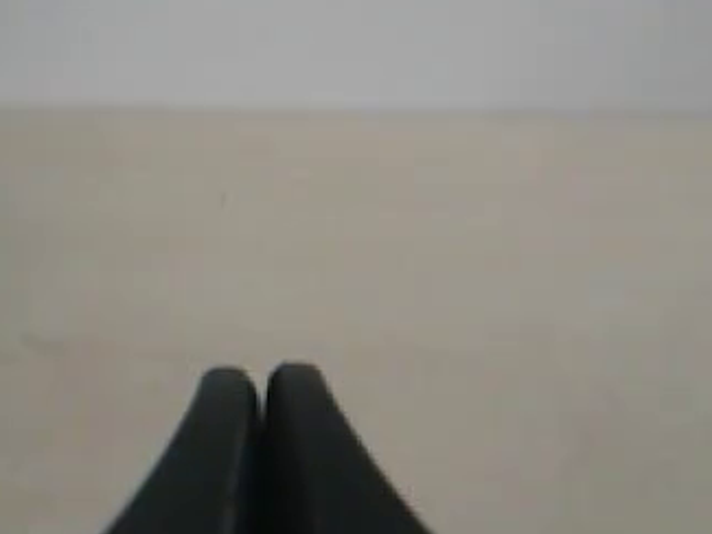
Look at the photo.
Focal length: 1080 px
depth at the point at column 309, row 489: 9.1 cm
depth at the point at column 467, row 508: 42.5 cm
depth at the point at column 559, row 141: 66.0 cm
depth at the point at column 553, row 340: 50.8 cm
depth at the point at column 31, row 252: 54.7 cm
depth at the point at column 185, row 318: 51.0 cm
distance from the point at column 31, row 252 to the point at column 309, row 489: 48.5 cm
